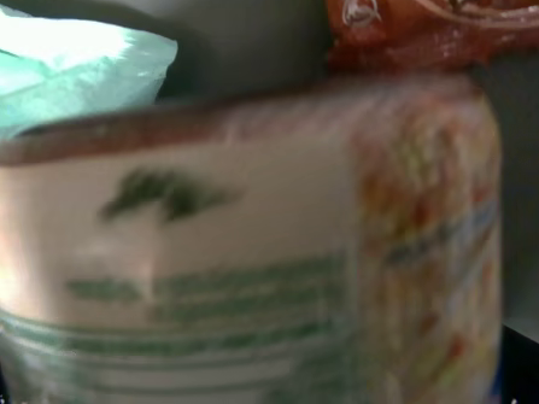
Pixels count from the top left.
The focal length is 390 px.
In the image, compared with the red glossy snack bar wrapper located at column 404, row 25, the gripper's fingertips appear lower.
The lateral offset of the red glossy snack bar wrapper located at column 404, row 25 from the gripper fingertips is 0.027 metres to the right.
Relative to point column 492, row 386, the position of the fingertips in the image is higher.
